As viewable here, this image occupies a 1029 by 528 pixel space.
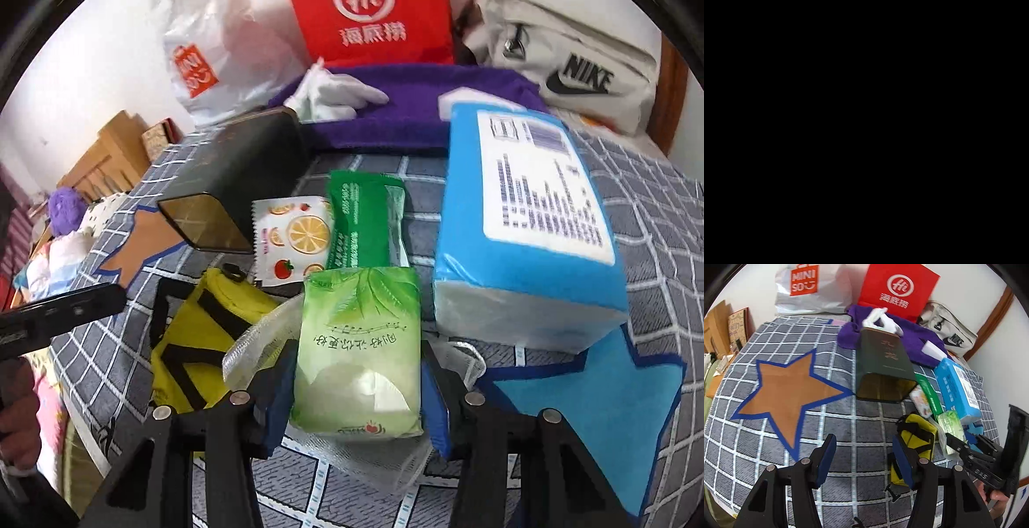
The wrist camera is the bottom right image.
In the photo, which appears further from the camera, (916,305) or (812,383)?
(916,305)

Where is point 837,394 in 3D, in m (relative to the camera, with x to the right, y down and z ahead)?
(-0.040, -0.015, 0.184)

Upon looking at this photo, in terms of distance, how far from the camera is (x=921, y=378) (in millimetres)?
245

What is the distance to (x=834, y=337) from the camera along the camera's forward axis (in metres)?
0.24

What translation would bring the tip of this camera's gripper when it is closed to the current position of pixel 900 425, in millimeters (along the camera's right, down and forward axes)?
(49, -7, 34)

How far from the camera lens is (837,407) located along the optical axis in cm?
17.5

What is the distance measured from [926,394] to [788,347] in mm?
298

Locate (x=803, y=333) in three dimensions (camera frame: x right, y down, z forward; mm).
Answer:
(-144, -171, 235)

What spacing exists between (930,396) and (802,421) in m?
0.23

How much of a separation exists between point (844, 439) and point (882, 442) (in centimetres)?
5.3

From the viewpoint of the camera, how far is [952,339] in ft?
1.25

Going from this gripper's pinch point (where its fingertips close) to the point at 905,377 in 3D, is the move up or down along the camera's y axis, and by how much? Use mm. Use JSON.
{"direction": "up", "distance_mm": 71}

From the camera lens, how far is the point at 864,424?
0.17m

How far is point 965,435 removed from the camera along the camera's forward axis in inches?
8.87

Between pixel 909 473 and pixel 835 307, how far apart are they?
0.41m

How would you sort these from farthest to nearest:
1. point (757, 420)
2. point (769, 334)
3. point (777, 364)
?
1. point (769, 334)
2. point (777, 364)
3. point (757, 420)

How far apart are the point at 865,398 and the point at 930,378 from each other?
7.41 inches

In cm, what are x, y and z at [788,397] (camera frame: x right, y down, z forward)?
(-11.2, -1.1, 16.0)

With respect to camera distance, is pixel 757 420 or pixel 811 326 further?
pixel 811 326

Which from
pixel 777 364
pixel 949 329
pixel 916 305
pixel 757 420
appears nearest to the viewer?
pixel 757 420

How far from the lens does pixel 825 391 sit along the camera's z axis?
0.18 meters

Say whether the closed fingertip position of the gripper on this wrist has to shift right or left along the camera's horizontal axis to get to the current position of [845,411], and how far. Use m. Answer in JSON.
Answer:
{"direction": "left", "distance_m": 0.027}

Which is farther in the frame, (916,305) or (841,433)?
(916,305)

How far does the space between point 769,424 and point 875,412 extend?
0.16 m

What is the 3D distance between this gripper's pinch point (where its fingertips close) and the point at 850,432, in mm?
38

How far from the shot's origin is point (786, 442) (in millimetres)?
133

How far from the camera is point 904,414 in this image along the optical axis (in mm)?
202
